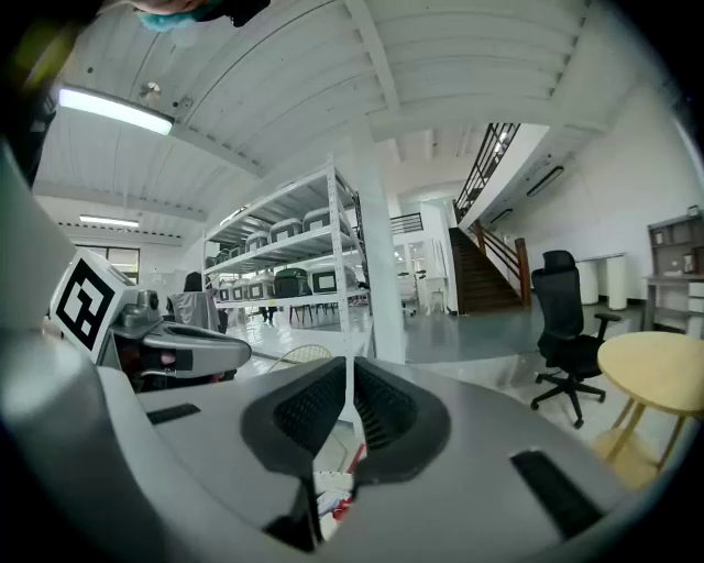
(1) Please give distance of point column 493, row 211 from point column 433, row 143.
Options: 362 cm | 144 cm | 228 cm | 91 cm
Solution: 362 cm
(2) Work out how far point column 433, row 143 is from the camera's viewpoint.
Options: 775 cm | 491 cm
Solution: 491 cm
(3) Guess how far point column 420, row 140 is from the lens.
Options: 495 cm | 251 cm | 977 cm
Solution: 495 cm
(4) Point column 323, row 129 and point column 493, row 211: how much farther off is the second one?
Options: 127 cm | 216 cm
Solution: 216 cm
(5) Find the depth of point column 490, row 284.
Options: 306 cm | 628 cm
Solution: 306 cm
